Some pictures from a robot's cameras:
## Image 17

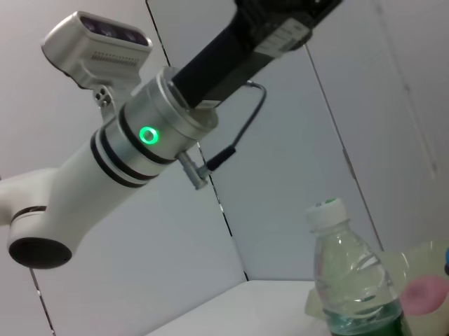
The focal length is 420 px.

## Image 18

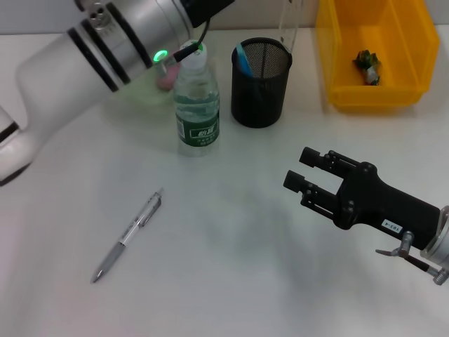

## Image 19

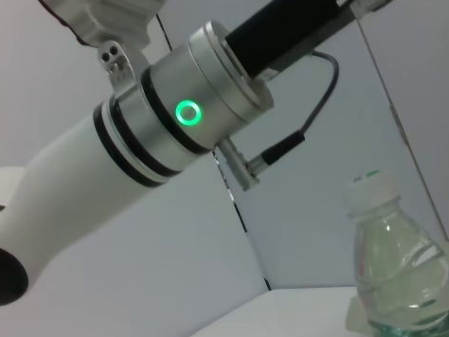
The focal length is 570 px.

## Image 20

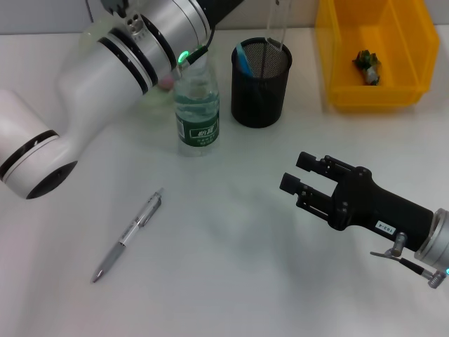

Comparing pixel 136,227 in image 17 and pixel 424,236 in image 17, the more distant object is pixel 136,227 in image 17.
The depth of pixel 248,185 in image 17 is 33.8 in.
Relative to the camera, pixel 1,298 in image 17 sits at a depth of 29.5 in.
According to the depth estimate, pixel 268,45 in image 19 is 12.1 in from the camera.
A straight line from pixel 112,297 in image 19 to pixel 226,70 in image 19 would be 25.0 in long.
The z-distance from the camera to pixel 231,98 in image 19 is 12.0 in.
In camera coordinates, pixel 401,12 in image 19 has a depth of 22.5 in.
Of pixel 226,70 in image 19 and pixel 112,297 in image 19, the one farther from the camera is pixel 112,297 in image 19.
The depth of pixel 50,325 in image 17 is 30.7 in.
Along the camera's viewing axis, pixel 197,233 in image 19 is 36.8 in out.
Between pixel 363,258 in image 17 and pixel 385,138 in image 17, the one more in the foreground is pixel 363,258 in image 17.
